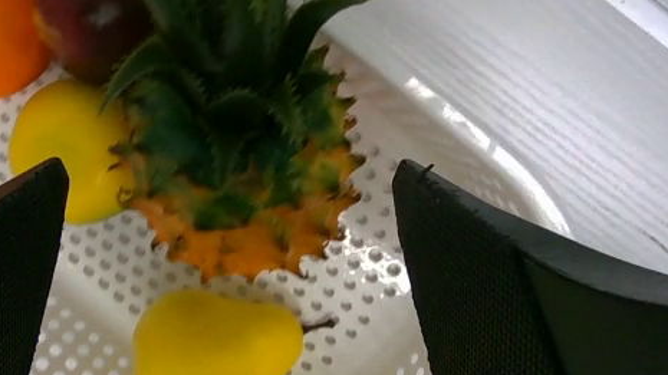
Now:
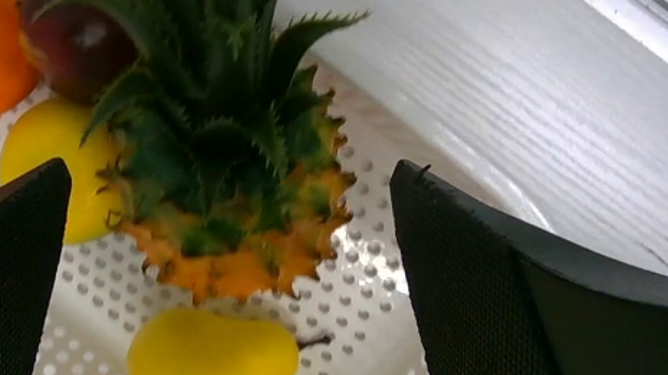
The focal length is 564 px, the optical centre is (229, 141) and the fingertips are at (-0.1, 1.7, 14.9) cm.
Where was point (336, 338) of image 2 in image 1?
[340, 322]
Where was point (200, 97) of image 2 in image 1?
[217, 70]
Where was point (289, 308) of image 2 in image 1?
[294, 292]
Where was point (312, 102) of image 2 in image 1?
[324, 80]
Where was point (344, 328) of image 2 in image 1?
[348, 312]
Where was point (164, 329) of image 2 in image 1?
[170, 311]
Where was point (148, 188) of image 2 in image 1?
[162, 162]
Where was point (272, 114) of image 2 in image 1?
[288, 85]
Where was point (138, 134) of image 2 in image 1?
[152, 109]
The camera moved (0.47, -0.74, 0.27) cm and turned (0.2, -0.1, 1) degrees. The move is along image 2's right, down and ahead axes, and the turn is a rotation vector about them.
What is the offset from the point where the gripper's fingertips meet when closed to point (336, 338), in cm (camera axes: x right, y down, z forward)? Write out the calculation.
In image 1: (340, 322)
Lens distortion: small
With the camera's turn undone = (340, 322) rotated by (-0.2, 0.1, -1) degrees = (344, 322)
Disparity in y = 322 - 338 = -16 px
Pixels from centre = 322 - 141 = 181 px
Depth = (focal length * move down - pixels from centre * move ahead) / disparity = (564 * (-0.74) - 181 * 0.27) / (-16) = (-417.36 - 48.87) / (-16) = -466.23 / (-16) = 29.1 cm
Right of the camera = (x - centre x) * depth / focal length = (336 - 229) * 29.1 / 564 = 5.5 cm
Down from the camera = (y - centre y) * depth / focal length = (338 - 141) * 29.1 / 564 = 10.2 cm
Offset = (right, down, depth) - fingertips = (5.5, 10.2, 29.1) - (-0.1, 1.7, 14.9) = (5.6, 8.5, 14.2) cm
Between the fingers? no
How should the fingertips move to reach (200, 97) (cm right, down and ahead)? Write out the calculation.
In image 1: (217, 70)
Lens distortion: small
With the camera's turn undone = (217, 70) rotated by (-0.2, 0.1, -1) degrees = (217, 72)
Disparity in y = 72 - 97 = -25 px
Pixels from centre = 72 - 141 = -69 px
Depth = (focal length * move down - pixels from centre * move ahead) / disparity = (564 * (-0.74) - (-69) * 0.27) / (-25) = (-417.36 - (-18.63)) / (-25) = -398.73 / (-25) = 15.9 cm
Right of the camera = (x - centre x) * depth / focal length = (200 - 229) * 15.9 / 564 = -0.8 cm
Down from the camera = (y - centre y) * depth / focal length = (97 - 141) * 15.9 / 564 = -1.2 cm
Offset = (right, down, depth) - fingertips = (-0.8, -1.2, 15.9) - (-0.1, 1.7, 14.9) = (-0.7, -2.9, 1.0) cm
Between the fingers? no
